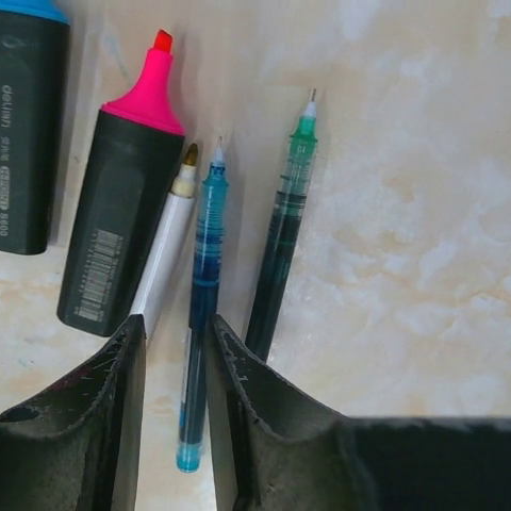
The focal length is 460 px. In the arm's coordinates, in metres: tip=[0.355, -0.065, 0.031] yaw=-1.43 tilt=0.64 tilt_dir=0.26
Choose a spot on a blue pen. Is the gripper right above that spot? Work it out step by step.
Blue pen: at (209, 236)
Where the gripper would land: (181, 304)
Gap right in the image ~ 0.010 m
Gap up in the image ~ 0.026 m
Image right, in the arm's axes = (cos(yaw), sin(yaw)) = (cos(-1.43), sin(-1.43)) = (0.140, -0.990)
Image up, in the arm's axes = (-sin(yaw), cos(yaw)) = (0.990, 0.140)
Move = gap right * image right + gap up * image up = 0.010 * (0.140, -0.990) + 0.026 * (0.990, 0.140) = (0.027, -0.006) m
New position = tip + move = (0.355, -0.065) + (0.027, -0.006) = (0.382, -0.071) m
Length of the move = sqrt(0.027**2 + (-0.006)**2) = 0.028 m
Lined up (within 0.02 m)? 0.028 >= 0.02, so no
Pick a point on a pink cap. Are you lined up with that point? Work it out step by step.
Pink cap: at (143, 106)
Where the gripper would land: (181, 304)
Gap right in the image ~ -0.010 m
Gap up in the image ~ 0.066 m
Image right, in the arm's axes = (cos(yaw), sin(yaw)) = (cos(-1.43), sin(-1.43)) = (0.140, -0.990)
Image up, in the arm's axes = (-sin(yaw), cos(yaw)) = (0.990, 0.140)
Move = gap right * image right + gap up * image up = -0.010 * (0.140, -0.990) + 0.066 * (0.990, 0.140) = (0.064, 0.019) m
New position = tip + move = (0.355, -0.065) + (0.064, 0.019) = (0.419, -0.046) m
Length of the move = sqrt(0.064**2 + 0.019**2) = 0.067 m
Lined up (within 0.02 m)? 0.067 >= 0.02, so no
